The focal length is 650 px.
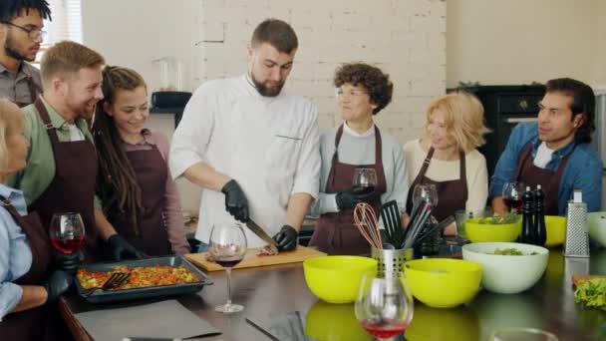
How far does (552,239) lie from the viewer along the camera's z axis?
245cm

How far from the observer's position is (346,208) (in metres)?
2.92

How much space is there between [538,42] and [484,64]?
63cm

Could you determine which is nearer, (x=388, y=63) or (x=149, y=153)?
(x=149, y=153)

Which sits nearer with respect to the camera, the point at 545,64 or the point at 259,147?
the point at 259,147

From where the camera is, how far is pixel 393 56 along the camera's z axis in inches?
202

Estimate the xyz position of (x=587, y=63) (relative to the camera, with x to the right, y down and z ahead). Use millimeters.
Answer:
(2723, -1025, 6188)

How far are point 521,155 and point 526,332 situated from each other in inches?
92.2

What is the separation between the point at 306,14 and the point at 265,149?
221cm

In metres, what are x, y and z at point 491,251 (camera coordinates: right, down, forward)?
(0.58, 0.25, 1.97)

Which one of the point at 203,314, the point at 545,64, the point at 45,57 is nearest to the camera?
the point at 203,314

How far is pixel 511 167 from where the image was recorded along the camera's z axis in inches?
132

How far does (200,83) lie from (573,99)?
2.52m

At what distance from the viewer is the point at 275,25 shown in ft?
8.82

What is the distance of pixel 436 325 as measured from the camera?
1.52 metres

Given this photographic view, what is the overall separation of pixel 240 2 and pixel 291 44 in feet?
6.65

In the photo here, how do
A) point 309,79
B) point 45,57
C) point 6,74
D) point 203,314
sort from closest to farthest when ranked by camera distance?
point 203,314 → point 45,57 → point 6,74 → point 309,79

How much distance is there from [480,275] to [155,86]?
341cm

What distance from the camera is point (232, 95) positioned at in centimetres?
289

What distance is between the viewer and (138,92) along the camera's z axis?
107 inches

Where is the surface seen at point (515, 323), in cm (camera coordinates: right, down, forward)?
(51, 36, 154)

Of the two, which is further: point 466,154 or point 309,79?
point 309,79

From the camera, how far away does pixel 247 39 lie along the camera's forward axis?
4.62m
